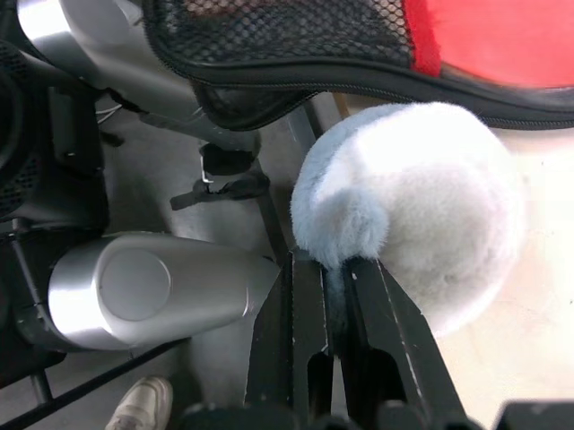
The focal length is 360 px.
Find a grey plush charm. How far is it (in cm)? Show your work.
Location: (407, 185)
Edges: (319, 140), (514, 262)
Span in the image = sqrt((514 - 319)**2 + (262 - 140)**2) = 230 px
True span ~ 6.2 cm
Distance = focal length * true span / span in the image = 360 * 6.2 / 230 = 9.7 cm
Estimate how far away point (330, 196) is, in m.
0.09
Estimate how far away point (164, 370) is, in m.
0.88
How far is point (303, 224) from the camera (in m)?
0.09
